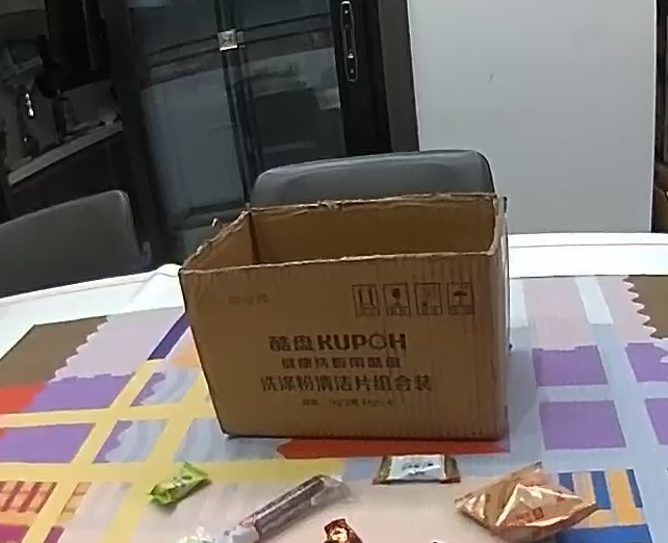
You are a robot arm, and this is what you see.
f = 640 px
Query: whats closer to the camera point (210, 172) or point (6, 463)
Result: Point (6, 463).
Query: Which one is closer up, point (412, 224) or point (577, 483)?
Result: Point (577, 483).
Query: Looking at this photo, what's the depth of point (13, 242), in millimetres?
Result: 1157 millimetres.
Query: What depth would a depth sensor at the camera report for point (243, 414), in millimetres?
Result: 514 millimetres.
